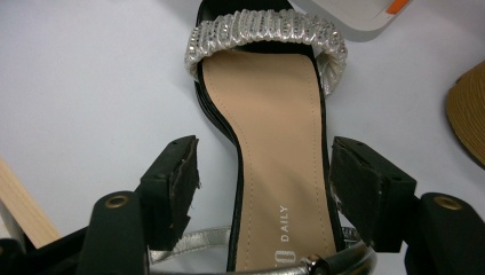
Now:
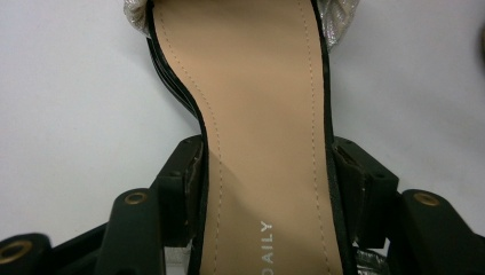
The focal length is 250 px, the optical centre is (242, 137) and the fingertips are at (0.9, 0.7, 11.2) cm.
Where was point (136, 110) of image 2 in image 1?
[181, 128]
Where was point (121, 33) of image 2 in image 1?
[177, 72]
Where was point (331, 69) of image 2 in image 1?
[326, 111]
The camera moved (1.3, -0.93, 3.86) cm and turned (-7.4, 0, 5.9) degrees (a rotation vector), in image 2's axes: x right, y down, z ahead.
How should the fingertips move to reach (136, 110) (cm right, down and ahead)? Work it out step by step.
Same point in image 1: (181, 128)
Lens distortion: small
Without the rotation = (181, 128) rotated by (7.4, 0, -5.9) degrees = (178, 102)
Parallax in x = 178 - 136 = 42 px
Pixels from centre = 178 - 242 = -64 px
Depth = (focal length * move right - pixels from centre * move ahead) / parallax = (250 * 1.3 - (-64) * 3.86) / 42 = (325 - (-247.04)) / 42 = 572.04 / 42 = 13.6 cm
Right of the camera = (x - centre x) * depth / focal length = (136 - 242) * 13.6 / 250 = -5.8 cm
Down from the camera = (y - centre y) * depth / focal length = (110 - 137) * 13.6 / 250 = -1.5 cm
Offset = (right, down, depth) - fingertips = (-5.8, -1.5, 13.6) - (0.9, 0.7, 11.2) = (-6.7, -2.2, 2.4) cm
Would the fingertips close on that exact spot? no
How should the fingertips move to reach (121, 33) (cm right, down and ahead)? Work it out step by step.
Same point in image 1: (177, 72)
Lens distortion: small
Without the rotation = (177, 72) rotated by (7.4, 0, -5.9) degrees = (166, 44)
Parallax in x = 166 - 121 = 45 px
Pixels from centre = 166 - 242 = -76 px
Depth = (focal length * move right - pixels from centre * move ahead) / parallax = (250 * 1.3 - (-76) * 3.86) / 45 = (325 - (-293.36)) / 45 = 618.36 / 45 = 13.7 cm
Right of the camera = (x - centre x) * depth / focal length = (121 - 242) * 13.7 / 250 = -6.6 cm
Down from the camera = (y - centre y) * depth / focal length = (33 - 137) * 13.7 / 250 = -5.7 cm
Offset = (right, down, depth) - fingertips = (-6.6, -5.7, 13.7) - (0.9, 0.7, 11.2) = (-7.5, -6.4, 2.5) cm
Would the fingertips close on that exact spot? no
